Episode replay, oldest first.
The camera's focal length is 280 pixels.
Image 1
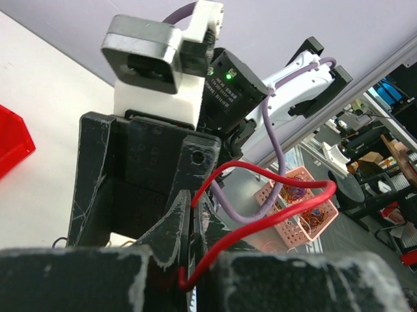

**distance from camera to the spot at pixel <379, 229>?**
Roughly 149.0 in.

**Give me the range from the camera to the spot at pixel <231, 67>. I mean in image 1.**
Roughly 9.2 in.

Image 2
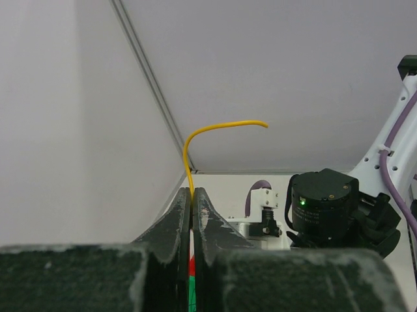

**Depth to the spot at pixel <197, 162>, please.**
Roughly 46.4 in.

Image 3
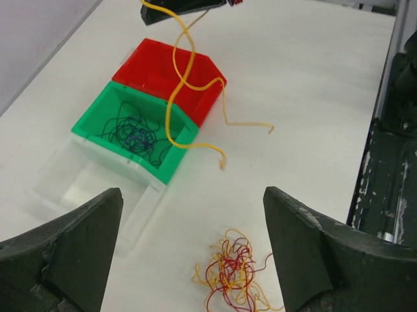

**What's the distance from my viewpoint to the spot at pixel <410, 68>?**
Roughly 19.4 in.

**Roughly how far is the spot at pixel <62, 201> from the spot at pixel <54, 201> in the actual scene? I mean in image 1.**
Roughly 0.5 in.

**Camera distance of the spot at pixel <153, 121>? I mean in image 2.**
Roughly 39.6 in.

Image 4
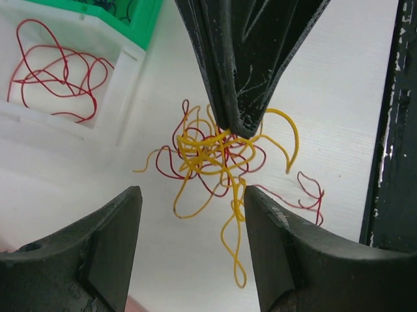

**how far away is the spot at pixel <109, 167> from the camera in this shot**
Roughly 13.1 in.

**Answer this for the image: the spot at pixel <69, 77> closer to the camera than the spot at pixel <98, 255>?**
No.

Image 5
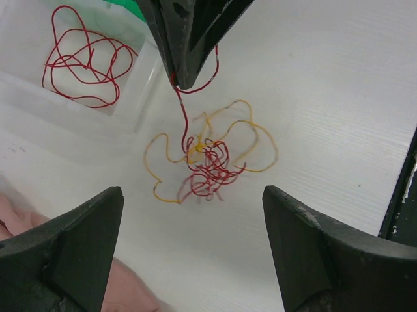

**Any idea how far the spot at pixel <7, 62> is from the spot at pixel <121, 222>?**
Roughly 9.3 in.

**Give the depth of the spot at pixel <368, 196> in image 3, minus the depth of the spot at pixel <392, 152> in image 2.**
4.4 in.

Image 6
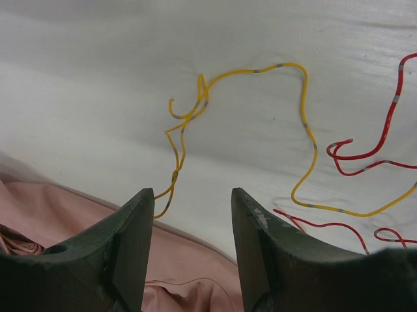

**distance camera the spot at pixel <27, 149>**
Roughly 9.2 in.

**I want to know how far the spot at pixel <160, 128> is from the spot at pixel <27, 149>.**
Roughly 5.2 in.

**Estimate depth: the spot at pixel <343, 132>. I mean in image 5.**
Roughly 12.5 in.

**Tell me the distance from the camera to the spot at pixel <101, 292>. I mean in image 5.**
Roughly 4.5 in.

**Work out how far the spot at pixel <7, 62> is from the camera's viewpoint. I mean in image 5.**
Roughly 12.8 in.

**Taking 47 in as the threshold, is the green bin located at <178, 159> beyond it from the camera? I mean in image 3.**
No.

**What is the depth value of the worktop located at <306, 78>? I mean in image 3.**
Roughly 23.1 in.

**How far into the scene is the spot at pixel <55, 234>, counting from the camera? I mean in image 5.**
Roughly 3.3 in.

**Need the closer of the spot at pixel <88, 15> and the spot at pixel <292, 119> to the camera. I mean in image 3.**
The spot at pixel <292, 119>.

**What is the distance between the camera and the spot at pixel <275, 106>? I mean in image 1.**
Roughly 15.0 in.

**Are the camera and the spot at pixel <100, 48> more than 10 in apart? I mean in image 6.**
No.

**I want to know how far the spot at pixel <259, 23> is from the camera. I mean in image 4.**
Roughly 4.1 in.

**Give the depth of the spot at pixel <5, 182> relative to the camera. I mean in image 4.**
Roughly 13.1 in.

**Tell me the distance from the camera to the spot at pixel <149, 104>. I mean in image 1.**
Roughly 7.4 in.

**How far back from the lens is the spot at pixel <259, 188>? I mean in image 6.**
Roughly 7.6 in.

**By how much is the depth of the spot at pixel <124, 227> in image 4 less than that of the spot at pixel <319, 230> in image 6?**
3.4 in.

